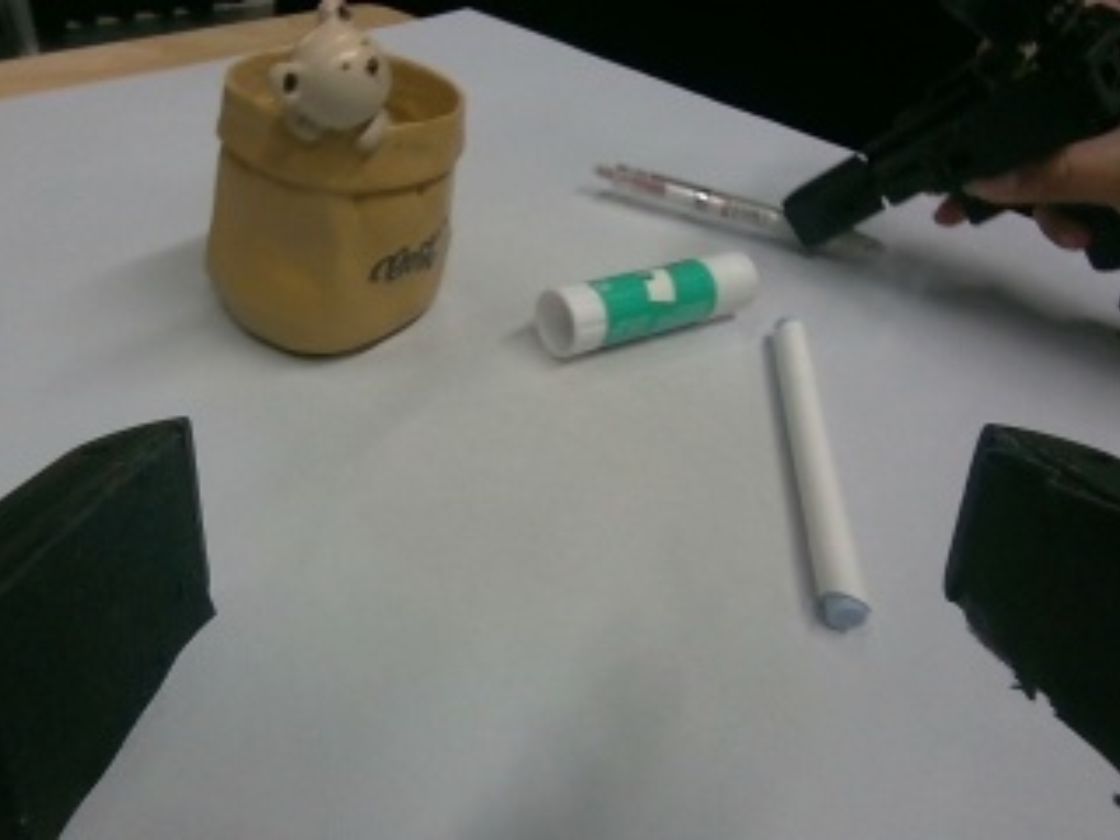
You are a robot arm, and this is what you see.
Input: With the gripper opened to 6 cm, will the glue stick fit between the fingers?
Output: Yes
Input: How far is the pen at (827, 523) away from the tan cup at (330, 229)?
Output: 17.1 cm
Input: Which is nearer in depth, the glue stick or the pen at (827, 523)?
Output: The pen
